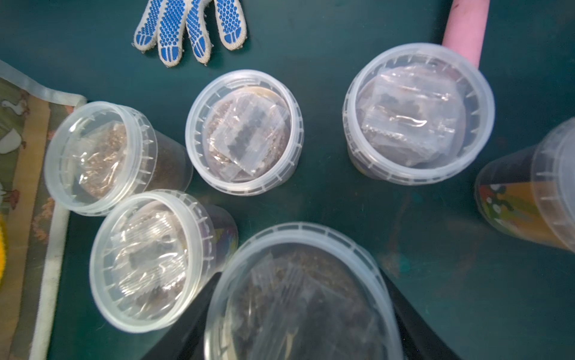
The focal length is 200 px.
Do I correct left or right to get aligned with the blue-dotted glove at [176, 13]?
Left
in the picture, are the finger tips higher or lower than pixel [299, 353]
Higher
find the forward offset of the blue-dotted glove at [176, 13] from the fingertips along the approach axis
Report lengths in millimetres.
~196mm
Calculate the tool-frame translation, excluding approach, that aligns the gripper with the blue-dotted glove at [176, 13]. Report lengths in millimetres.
Left 123mm and up 134mm
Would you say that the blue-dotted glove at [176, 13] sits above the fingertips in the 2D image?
Yes
